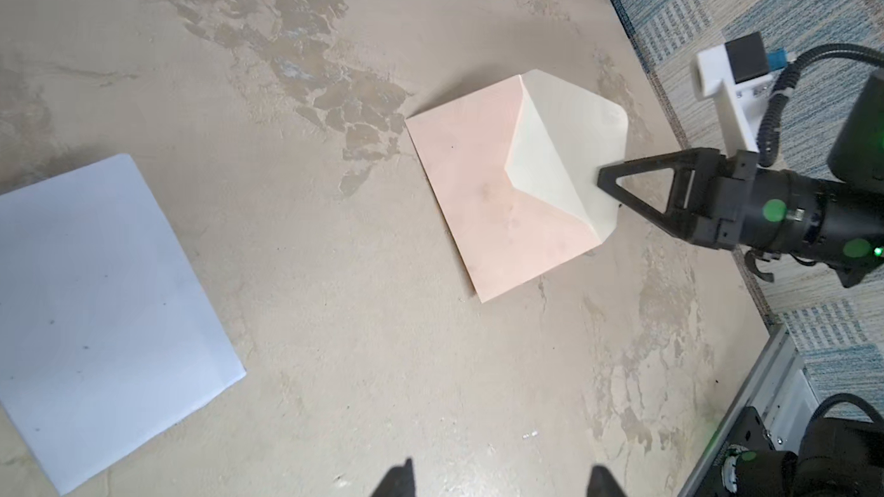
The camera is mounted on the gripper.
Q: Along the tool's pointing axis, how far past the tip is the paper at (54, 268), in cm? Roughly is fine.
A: ~12 cm
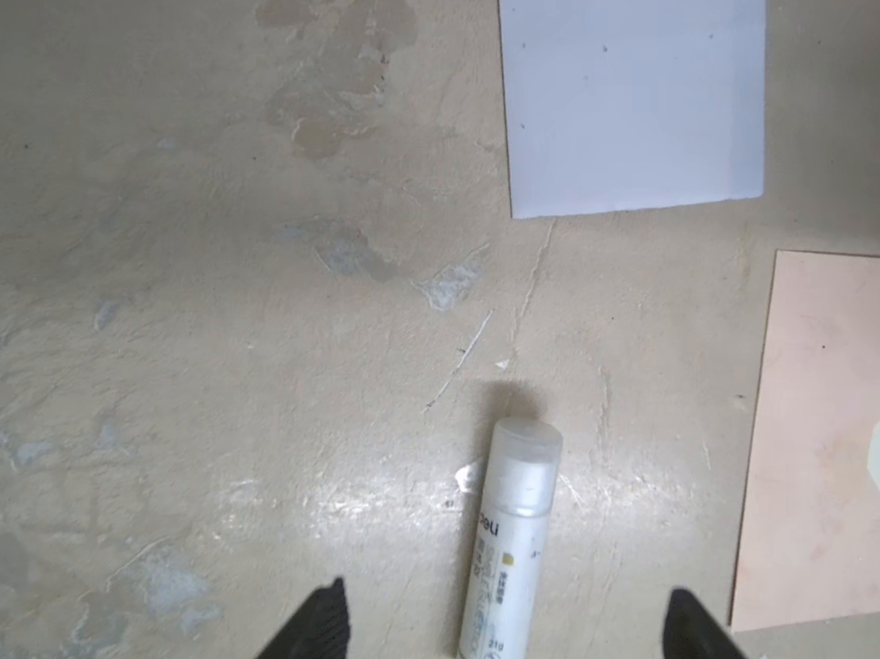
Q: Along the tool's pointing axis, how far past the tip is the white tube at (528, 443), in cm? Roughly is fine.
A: ~9 cm
